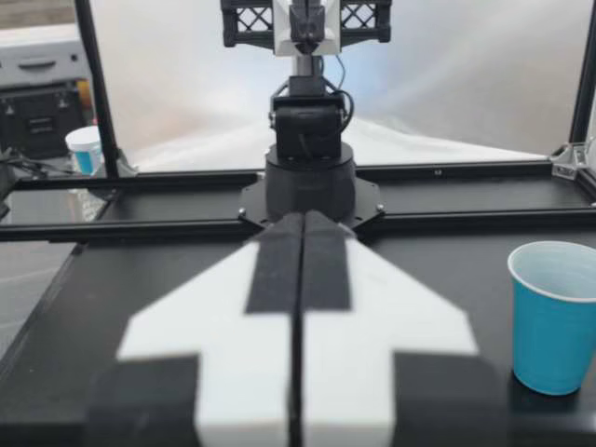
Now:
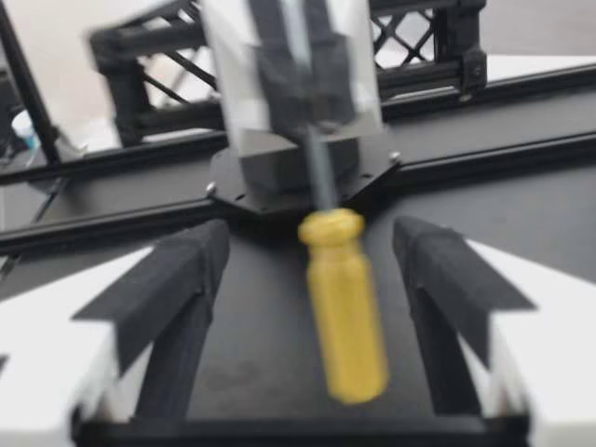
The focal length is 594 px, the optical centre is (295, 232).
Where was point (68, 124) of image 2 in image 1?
[127, 148]
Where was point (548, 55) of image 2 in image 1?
[507, 148]
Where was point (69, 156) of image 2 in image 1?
[126, 173]
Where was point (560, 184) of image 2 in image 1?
[497, 243]
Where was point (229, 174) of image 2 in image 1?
[256, 204]
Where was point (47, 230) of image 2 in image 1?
[110, 226]
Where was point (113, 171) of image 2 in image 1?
[158, 190]
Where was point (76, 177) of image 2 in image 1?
[128, 190]
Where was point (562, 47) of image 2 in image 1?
[518, 144]
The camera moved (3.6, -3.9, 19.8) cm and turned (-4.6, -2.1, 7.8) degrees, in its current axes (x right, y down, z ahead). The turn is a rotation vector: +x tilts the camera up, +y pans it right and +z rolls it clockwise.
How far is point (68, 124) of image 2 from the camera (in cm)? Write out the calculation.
In image 1: (127, 148)
Lens distortion: small
With the camera's turn undone = (127, 148) rotated by (4.6, 2.1, -7.8) degrees = (135, 122)
Parallax in x = 135 - 68 = 67 px
Pixels from centre = 135 - 295 = -160 px
Depth = (focal length · move right - pixels from centre · move ahead) / parallax = (594 · 3.6 - (-160) · 19.8) / 67 = (2138.4 - (-3168)) / 67 = 5306.4 / 67 = 79.2 cm
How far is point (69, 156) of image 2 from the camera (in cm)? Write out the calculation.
In image 1: (126, 173)
Lens distortion: small
With the camera's turn undone = (126, 173) rotated by (4.6, 2.1, -7.8) degrees = (138, 147)
Parallax in x = 138 - 69 = 69 px
Pixels from centre = 138 - 295 = -157 px
Depth = (focal length · move right - pixels from centre · move ahead) / parallax = (594 · 3.6 - (-157) · 19.8) / 69 = (2138.4 - (-3108.6)) / 69 = 5247 / 69 = 76.0 cm
